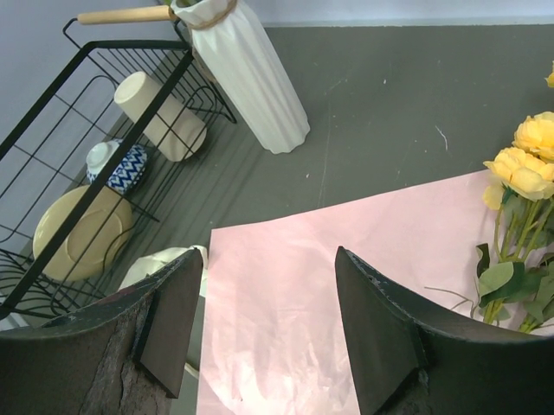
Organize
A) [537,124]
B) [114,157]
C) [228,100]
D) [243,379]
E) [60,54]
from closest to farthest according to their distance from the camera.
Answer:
[537,124]
[243,379]
[114,157]
[228,100]
[60,54]

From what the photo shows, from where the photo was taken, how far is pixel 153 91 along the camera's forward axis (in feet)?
1.59

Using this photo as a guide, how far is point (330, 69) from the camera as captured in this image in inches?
22.13

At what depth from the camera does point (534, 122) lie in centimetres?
30.6

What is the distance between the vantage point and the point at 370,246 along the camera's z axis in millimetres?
395

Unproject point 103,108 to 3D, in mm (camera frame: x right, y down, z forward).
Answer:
(-382, -225, 740)

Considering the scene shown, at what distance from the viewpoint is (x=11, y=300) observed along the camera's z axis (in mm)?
377

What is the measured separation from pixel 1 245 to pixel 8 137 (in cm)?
22.0

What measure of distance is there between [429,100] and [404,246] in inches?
8.45

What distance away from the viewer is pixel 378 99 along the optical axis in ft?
1.61

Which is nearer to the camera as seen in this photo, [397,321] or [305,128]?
[397,321]

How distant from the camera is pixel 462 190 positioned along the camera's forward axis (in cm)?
38.2

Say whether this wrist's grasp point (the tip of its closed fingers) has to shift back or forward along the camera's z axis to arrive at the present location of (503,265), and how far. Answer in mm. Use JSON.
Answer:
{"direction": "forward", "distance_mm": 144}

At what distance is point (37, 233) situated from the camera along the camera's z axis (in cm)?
43.5

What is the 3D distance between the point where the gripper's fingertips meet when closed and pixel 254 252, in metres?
0.30

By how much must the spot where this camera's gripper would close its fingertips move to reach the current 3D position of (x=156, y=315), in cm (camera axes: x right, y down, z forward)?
(-2.8, 0.8, -6.0)

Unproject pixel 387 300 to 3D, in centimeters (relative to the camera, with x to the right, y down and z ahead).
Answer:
(3.0, 2.4, 9.0)

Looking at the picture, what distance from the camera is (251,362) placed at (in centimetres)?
37.5

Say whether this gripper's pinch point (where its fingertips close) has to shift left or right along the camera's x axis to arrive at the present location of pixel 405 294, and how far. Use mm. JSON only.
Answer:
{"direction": "right", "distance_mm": 40}

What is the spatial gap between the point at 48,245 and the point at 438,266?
0.44 metres

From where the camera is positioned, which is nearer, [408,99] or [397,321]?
[397,321]

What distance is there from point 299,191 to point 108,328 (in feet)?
1.35

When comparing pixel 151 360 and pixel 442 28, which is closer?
pixel 151 360

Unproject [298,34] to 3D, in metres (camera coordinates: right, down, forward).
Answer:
(0.041, -0.337, 0.643)

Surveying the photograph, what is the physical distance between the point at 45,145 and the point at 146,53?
300 mm

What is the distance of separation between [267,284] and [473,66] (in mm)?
402

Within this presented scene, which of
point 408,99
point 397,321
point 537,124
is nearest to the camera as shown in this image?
point 397,321
